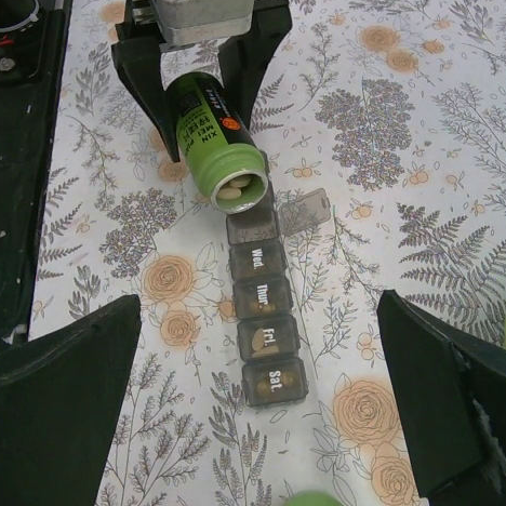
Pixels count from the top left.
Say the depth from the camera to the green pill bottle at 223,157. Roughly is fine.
27 centimeters
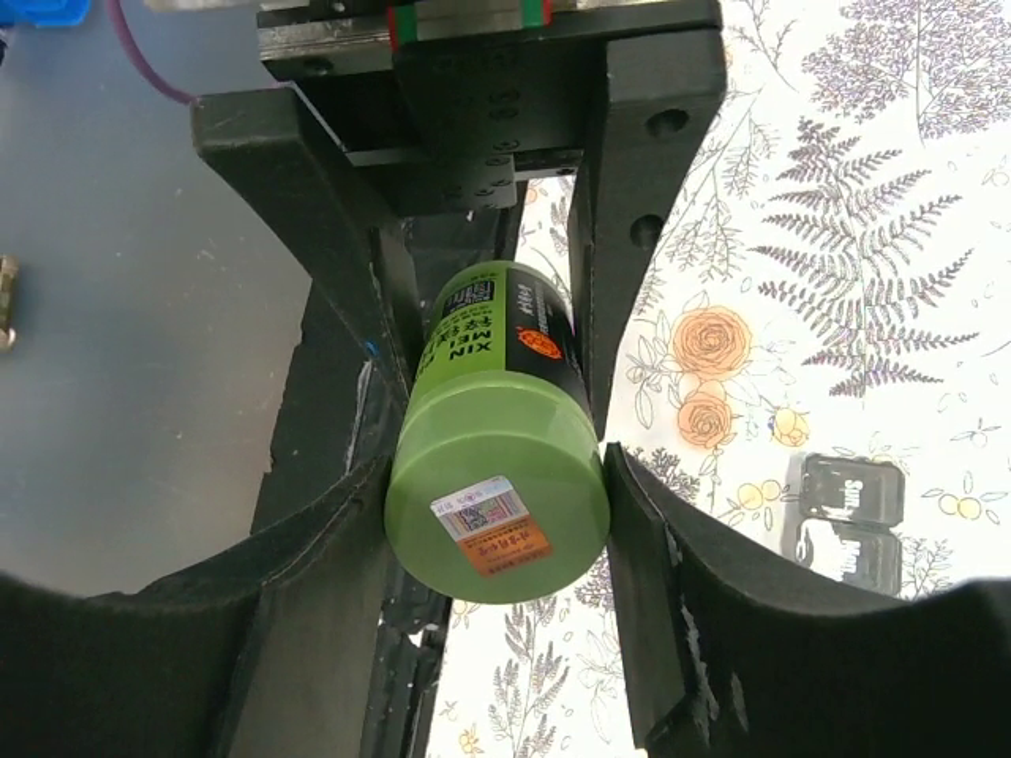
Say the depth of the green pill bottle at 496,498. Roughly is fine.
13 centimeters
